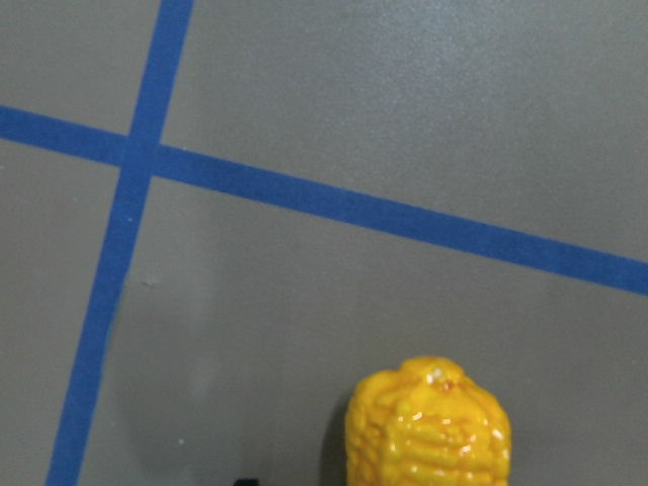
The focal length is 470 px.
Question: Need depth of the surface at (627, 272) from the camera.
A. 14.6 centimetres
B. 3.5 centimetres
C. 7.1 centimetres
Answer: A

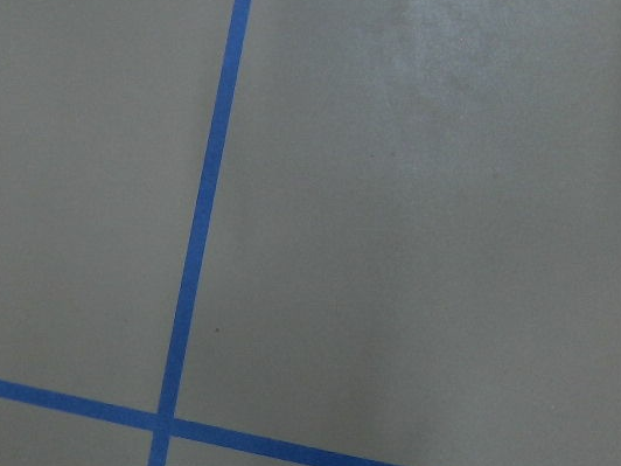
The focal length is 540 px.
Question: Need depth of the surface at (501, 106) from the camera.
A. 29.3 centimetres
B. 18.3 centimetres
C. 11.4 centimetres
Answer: A

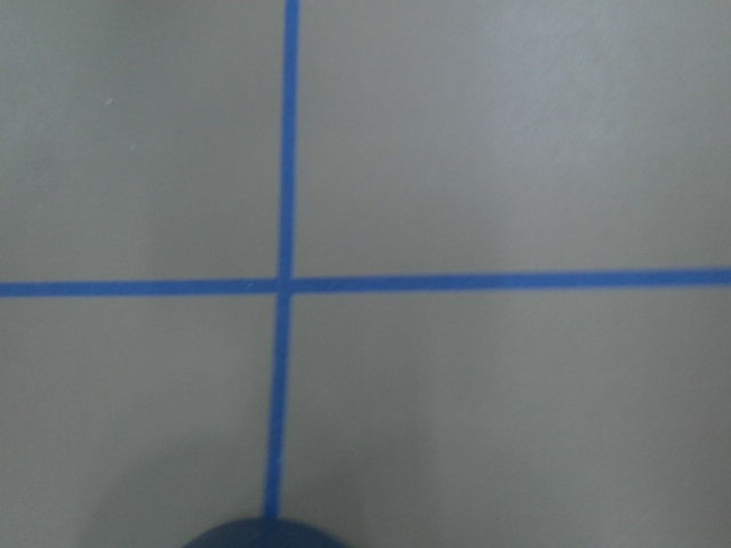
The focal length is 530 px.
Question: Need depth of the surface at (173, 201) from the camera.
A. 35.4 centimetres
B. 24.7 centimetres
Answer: A

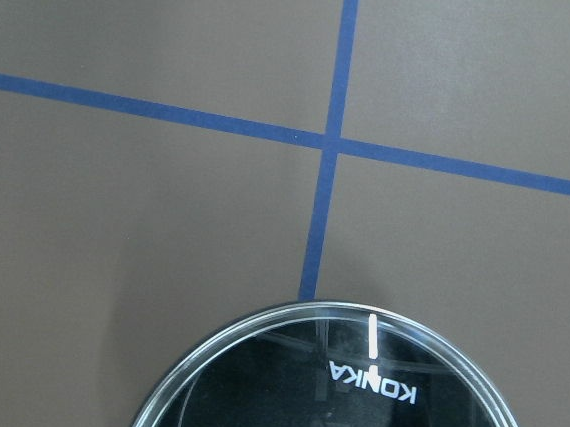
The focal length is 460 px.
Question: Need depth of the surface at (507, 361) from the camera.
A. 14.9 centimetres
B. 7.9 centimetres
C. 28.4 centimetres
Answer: C

